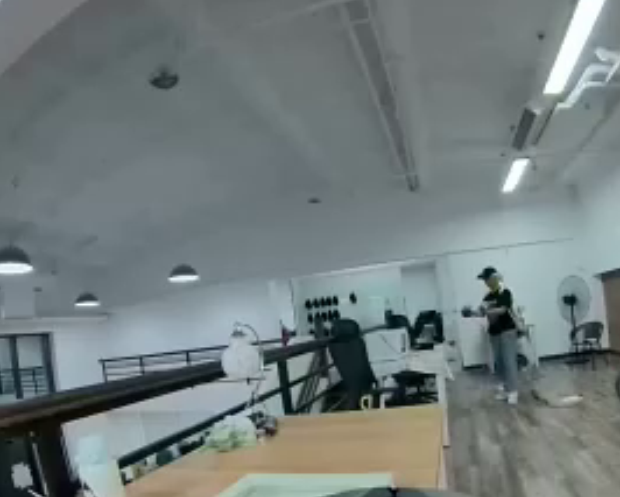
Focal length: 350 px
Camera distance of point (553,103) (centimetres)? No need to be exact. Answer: Approx. 276 cm
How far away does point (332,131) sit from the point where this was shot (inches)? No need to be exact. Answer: Approx. 179 in
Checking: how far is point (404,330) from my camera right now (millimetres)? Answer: Approx. 2901 mm
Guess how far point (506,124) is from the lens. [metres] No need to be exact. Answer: Approx. 4.19 m
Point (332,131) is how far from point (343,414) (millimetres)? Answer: Approx. 3892 mm
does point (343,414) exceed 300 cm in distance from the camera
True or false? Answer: False
